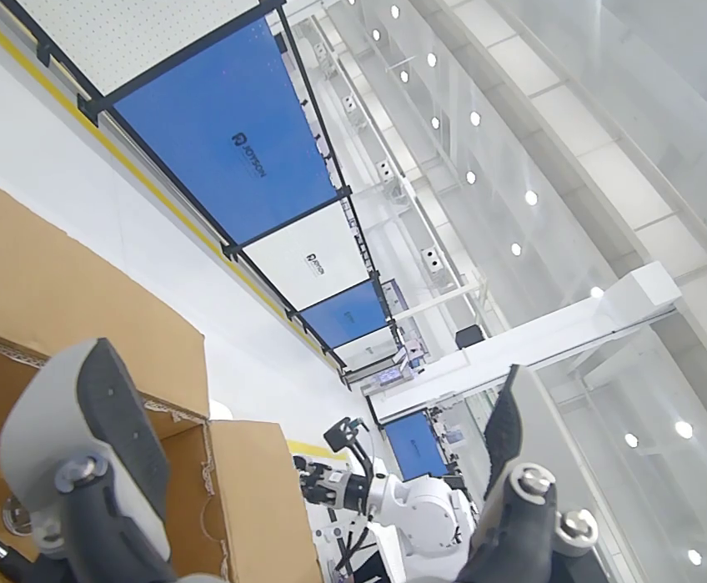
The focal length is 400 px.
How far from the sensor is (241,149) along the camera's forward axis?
8.710ft

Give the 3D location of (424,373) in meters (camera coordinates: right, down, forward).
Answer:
(1.164, 1.328, 6.479)

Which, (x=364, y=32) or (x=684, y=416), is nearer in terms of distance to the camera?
(x=684, y=416)

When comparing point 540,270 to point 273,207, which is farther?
point 540,270

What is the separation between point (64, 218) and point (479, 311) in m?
6.713

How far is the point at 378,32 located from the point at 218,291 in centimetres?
752.7

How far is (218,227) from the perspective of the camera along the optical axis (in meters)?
3.092

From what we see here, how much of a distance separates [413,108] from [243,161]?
6333 millimetres

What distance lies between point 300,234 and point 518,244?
5.094 metres

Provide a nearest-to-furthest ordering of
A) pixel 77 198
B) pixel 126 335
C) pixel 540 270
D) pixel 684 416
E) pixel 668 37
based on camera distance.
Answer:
pixel 126 335, pixel 77 198, pixel 668 37, pixel 684 416, pixel 540 270

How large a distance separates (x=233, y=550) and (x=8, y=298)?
0.329m

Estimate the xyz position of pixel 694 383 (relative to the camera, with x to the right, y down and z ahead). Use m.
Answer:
(4.428, 1.179, 5.226)

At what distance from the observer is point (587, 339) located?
5.473 meters

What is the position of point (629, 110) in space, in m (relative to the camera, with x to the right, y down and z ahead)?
(3.436, -2.250, 5.415)

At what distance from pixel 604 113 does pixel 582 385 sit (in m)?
4.136

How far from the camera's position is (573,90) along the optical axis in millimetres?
5936

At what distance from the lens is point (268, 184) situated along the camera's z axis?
9.703 ft

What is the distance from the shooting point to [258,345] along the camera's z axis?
3.194m

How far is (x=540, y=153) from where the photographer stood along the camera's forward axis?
6.371m

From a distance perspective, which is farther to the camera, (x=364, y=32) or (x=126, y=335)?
(x=364, y=32)

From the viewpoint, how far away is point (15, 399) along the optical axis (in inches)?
11.69

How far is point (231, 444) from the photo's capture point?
18.35 inches

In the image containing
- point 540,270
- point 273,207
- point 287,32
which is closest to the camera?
point 287,32
